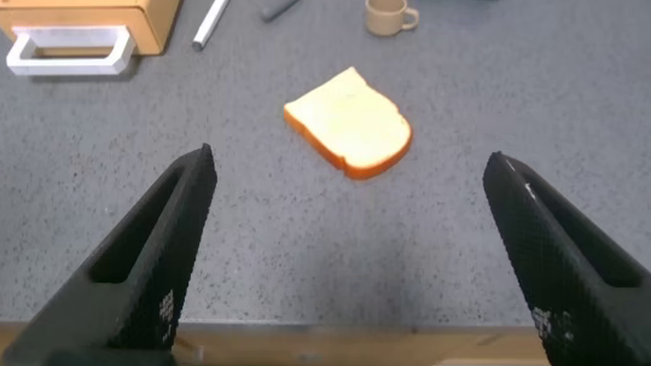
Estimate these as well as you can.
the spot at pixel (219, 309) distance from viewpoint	14.0 inches
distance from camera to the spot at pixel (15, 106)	19.3 inches
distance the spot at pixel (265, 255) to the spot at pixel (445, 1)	18.3 inches
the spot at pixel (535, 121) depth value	18.3 inches
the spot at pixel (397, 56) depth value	20.7 inches
